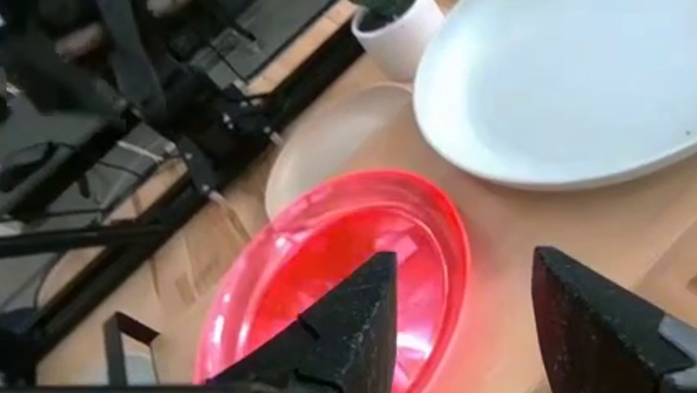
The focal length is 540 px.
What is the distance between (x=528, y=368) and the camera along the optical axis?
204 millimetres

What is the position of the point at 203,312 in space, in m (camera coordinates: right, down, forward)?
(-0.088, 0.072, 0.348)

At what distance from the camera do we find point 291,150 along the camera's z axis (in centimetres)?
67.6

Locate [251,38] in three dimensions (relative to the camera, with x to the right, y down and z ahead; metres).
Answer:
(-0.591, -0.982, 3.407)

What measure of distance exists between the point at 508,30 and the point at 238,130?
0.469 m

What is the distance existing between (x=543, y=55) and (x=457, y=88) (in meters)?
0.055

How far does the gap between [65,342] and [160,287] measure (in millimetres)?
163

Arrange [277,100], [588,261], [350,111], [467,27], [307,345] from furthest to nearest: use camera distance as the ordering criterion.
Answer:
[277,100]
[350,111]
[467,27]
[588,261]
[307,345]

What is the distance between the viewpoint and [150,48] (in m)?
0.400

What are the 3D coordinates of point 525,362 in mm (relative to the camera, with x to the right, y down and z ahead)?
(70, 65, 206)

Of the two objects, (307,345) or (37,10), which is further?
(37,10)

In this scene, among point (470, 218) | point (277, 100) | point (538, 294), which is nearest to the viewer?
point (538, 294)

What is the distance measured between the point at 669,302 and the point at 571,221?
150 mm

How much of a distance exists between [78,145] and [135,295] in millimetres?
413

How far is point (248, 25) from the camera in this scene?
137.66 inches

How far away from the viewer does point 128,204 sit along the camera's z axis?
868 millimetres

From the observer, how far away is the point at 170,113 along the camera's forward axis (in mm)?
678

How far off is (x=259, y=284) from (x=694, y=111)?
0.241m

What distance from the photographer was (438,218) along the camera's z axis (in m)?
0.267

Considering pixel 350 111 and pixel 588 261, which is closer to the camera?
pixel 588 261

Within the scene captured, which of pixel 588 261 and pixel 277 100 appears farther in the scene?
pixel 277 100

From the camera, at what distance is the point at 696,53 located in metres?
0.240

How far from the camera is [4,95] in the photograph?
371mm
